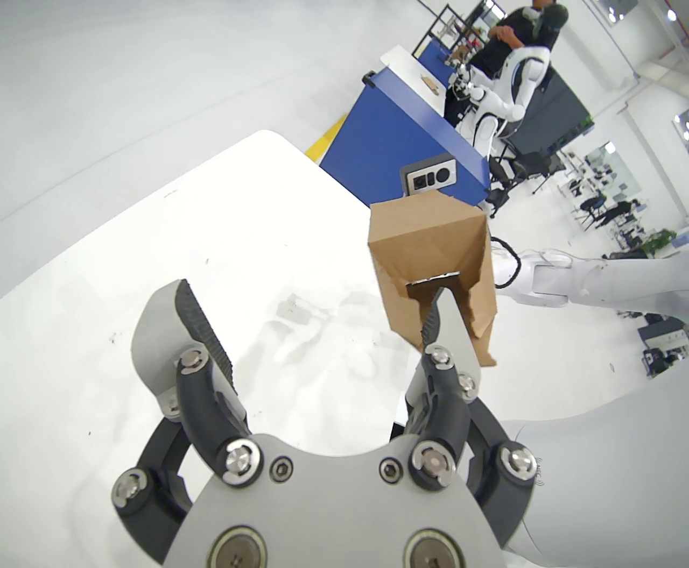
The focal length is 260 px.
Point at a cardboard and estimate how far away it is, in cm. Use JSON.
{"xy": [427, 235], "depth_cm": 17.7}
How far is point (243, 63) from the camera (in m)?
1.942
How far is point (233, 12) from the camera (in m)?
2.226
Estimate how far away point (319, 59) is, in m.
2.610
